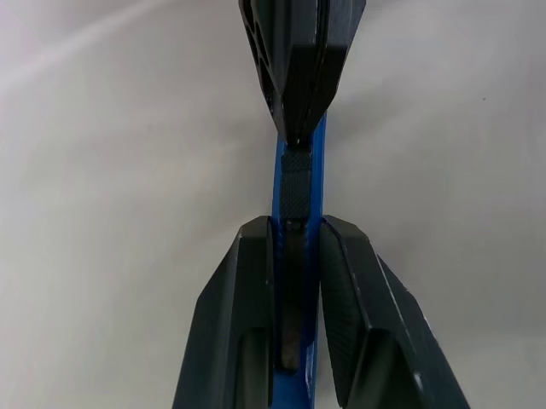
Input: Identify the one closer to the camera: the spot at pixel (374, 108) or the spot at pixel (307, 367).
Output: spot at pixel (307, 367)
Input: What depth would a depth sensor at the camera report for the thin blue pen-shaped cutter at (299, 182)? Give it in cm. Digits only.
Output: 9.2
Input: From the camera, how far is the spot at pixel (432, 92)? Give it in cm. Digits only.
Output: 10.6
Input: Please determine how far apart the thin blue pen-shaped cutter at (299, 182) and the spot at pixel (169, 202) are. Give it in cm. Digits only.
Output: 4.9
